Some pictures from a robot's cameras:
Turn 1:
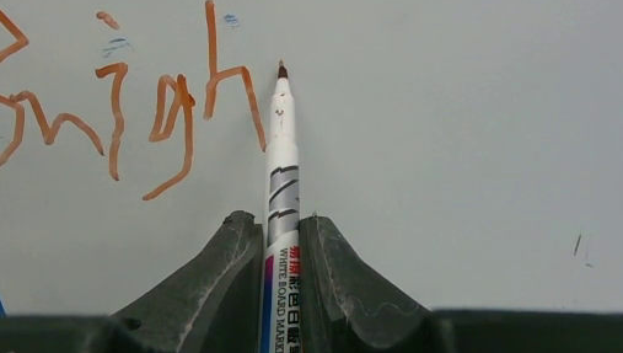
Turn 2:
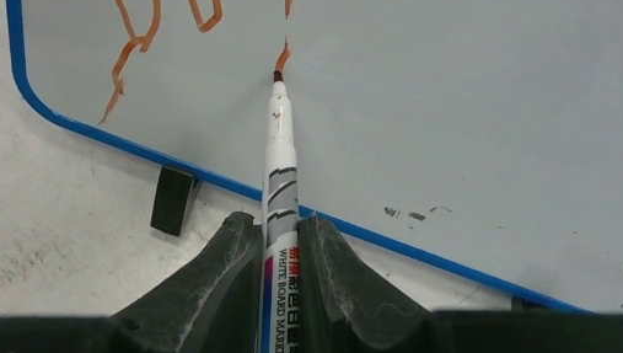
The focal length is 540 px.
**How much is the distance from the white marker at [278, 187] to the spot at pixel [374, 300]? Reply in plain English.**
The 3D distance between the white marker at [278, 187] and the spot at pixel [374, 300] comes to 2.6in.

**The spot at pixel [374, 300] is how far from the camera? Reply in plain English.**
The depth of the spot at pixel [374, 300] is 3.3in.

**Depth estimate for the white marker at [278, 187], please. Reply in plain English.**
The white marker at [278, 187] sits 5.7in from the camera.

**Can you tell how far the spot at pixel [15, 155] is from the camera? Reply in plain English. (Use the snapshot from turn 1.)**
The spot at pixel [15, 155] sits 6.9in from the camera.

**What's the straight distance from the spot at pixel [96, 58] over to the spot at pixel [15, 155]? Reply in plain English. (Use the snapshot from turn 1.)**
The distance from the spot at pixel [96, 58] to the spot at pixel [15, 155] is 1.7in.

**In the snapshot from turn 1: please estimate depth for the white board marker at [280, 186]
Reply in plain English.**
The white board marker at [280, 186] sits 5.8in from the camera.

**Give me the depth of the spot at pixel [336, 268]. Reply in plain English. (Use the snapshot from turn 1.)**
The depth of the spot at pixel [336, 268] is 3.9in.

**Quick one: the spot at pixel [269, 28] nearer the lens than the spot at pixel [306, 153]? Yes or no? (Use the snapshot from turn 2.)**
yes

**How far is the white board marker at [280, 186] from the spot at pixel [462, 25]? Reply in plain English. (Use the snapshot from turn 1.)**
The distance from the white board marker at [280, 186] to the spot at pixel [462, 25] is 3.6in.

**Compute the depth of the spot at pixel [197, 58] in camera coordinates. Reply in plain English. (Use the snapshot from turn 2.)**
The distance from the camera to the spot at pixel [197, 58] comes out to 7.3in.

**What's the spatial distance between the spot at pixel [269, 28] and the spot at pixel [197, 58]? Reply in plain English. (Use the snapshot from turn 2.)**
The distance of the spot at pixel [269, 28] from the spot at pixel [197, 58] is about 1.2in.

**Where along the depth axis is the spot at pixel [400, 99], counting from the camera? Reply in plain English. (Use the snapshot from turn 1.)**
The distance from the camera to the spot at pixel [400, 99] comes out to 7.6in.

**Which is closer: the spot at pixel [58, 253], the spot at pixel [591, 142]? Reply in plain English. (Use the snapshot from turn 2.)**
Comparing the spot at pixel [58, 253] with the spot at pixel [591, 142], the nearer to the camera is the spot at pixel [591, 142].

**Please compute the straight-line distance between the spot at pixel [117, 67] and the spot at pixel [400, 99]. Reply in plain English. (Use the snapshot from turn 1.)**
A string stretched from the spot at pixel [117, 67] to the spot at pixel [400, 99] would measure 3.9in.

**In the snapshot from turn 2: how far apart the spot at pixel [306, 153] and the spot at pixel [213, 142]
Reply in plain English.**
In the real scene, the spot at pixel [306, 153] and the spot at pixel [213, 142] are separated by 1.5in, point to point.

